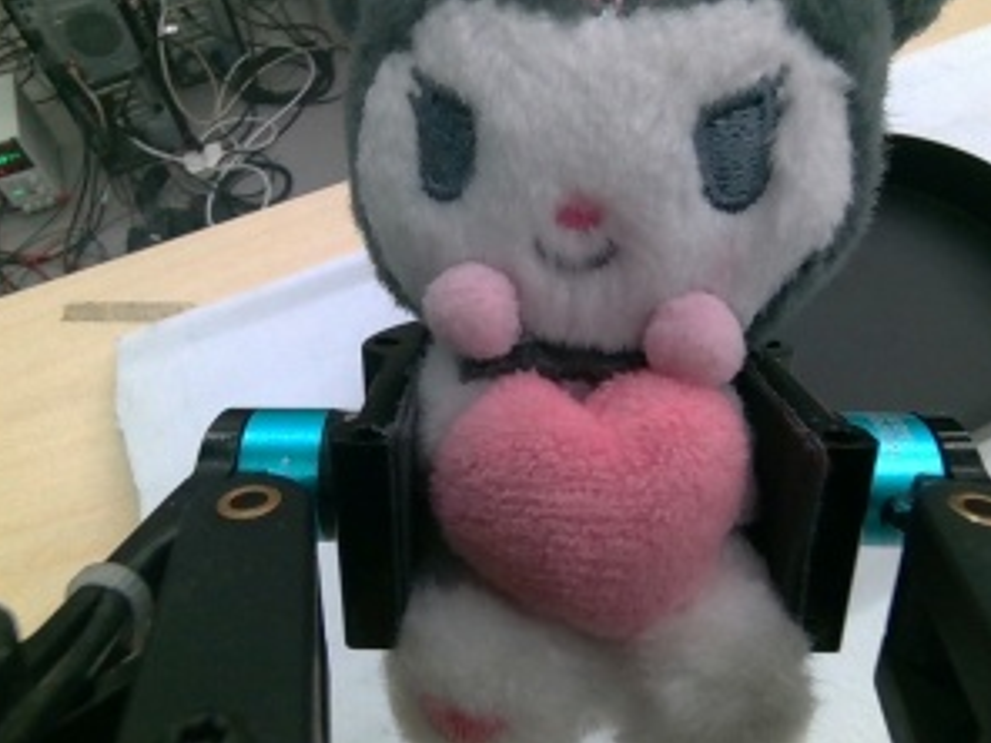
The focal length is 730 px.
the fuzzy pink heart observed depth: 0.066 meters.
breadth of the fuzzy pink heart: 0.029 meters.
